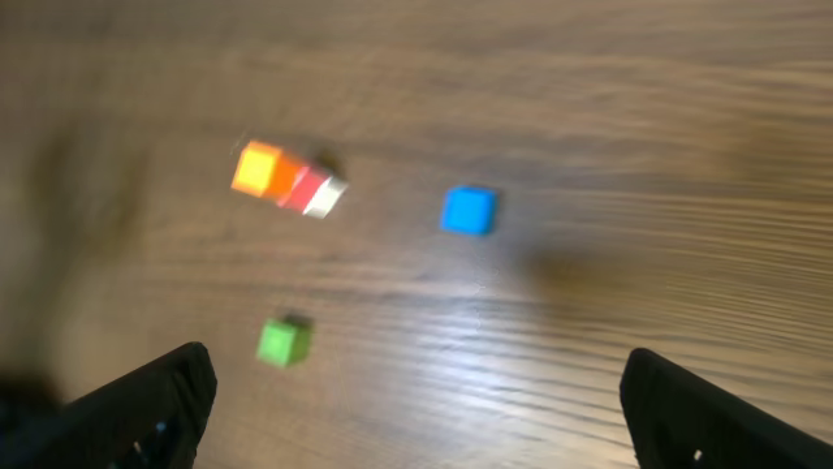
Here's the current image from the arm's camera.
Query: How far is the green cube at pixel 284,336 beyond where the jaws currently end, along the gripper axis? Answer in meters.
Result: 0.152 m.
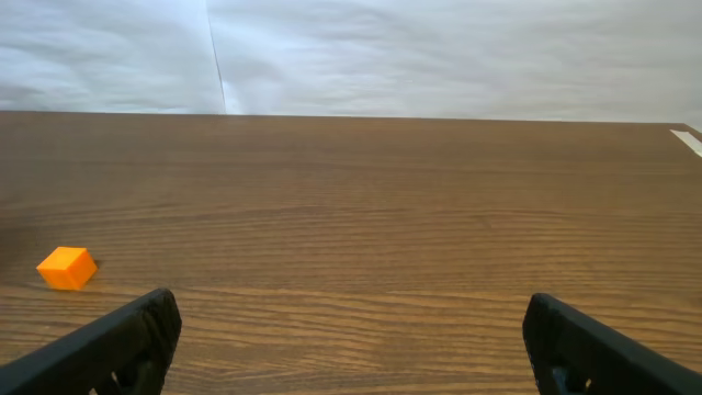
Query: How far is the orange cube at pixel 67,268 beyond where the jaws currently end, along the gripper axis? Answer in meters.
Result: 0.134 m.
